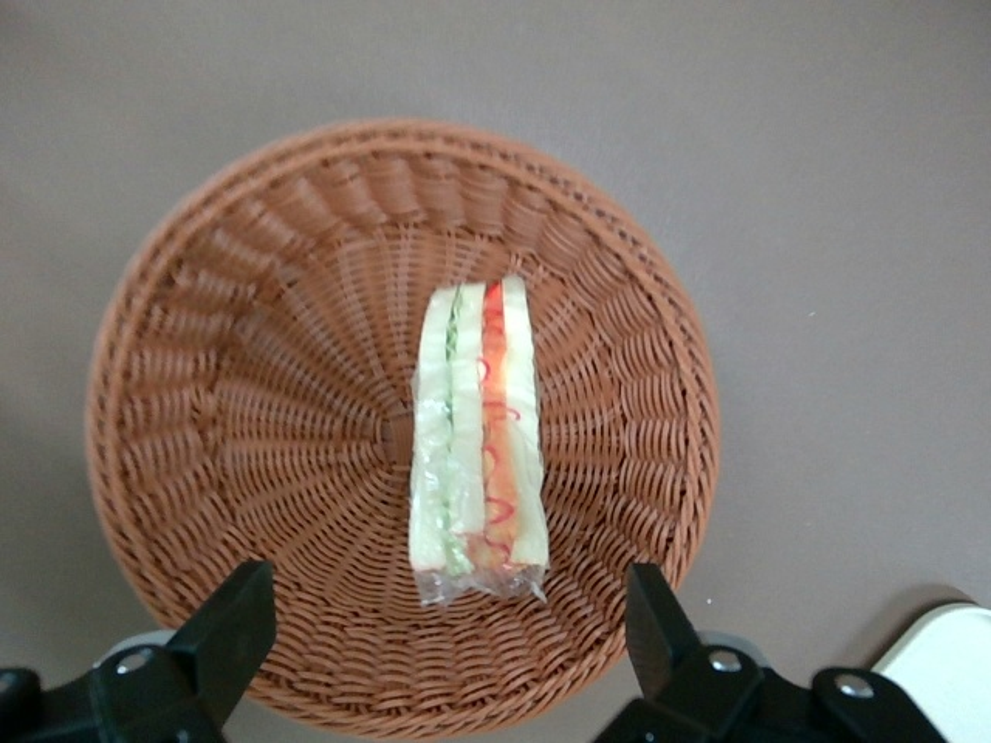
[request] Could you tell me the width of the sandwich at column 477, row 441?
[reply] 0.054 m
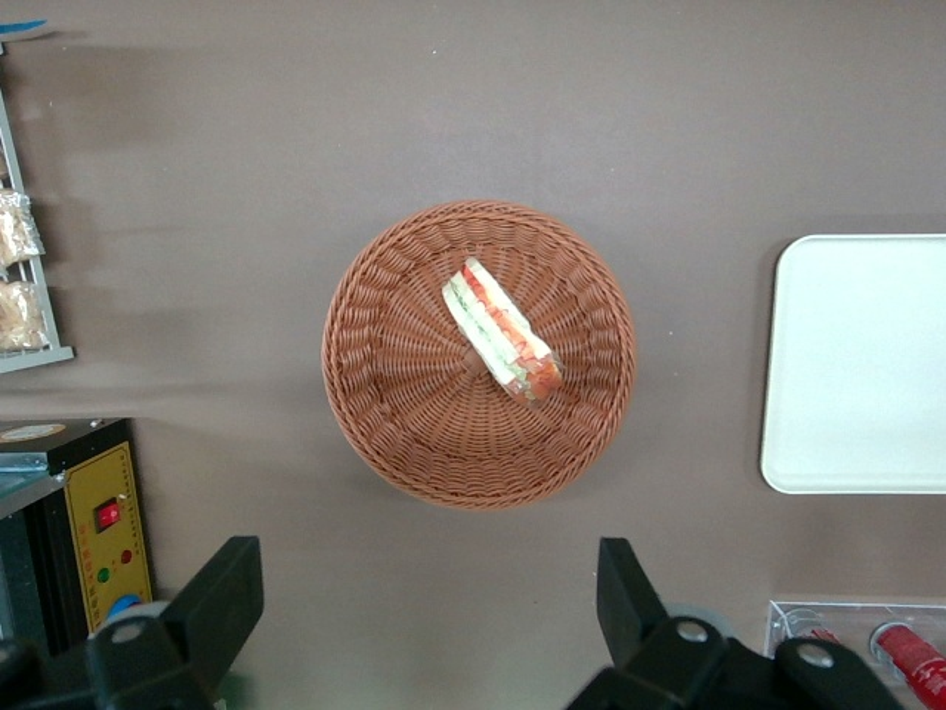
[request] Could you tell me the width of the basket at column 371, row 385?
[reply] 0.295 m
